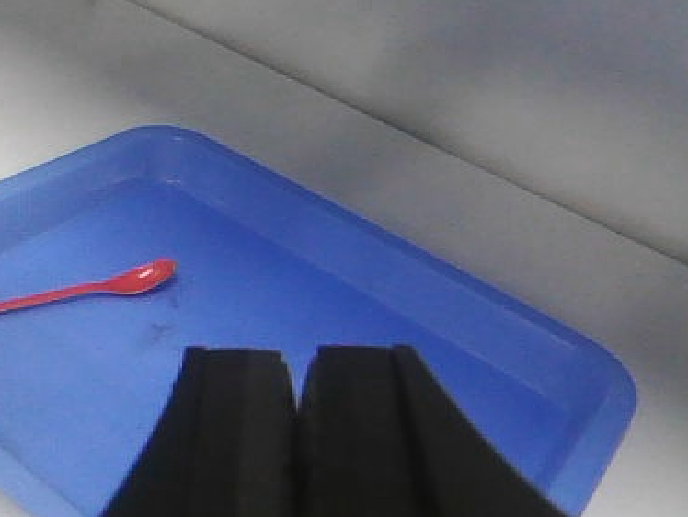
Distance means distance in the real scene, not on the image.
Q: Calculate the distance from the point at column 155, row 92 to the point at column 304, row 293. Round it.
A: 0.25 m.
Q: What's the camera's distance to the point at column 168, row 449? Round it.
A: 0.10 m.
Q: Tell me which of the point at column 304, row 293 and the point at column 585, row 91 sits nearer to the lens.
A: The point at column 304, row 293.
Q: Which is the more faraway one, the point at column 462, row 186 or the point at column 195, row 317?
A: The point at column 462, row 186.
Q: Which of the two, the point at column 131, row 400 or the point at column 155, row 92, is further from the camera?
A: The point at column 155, row 92.
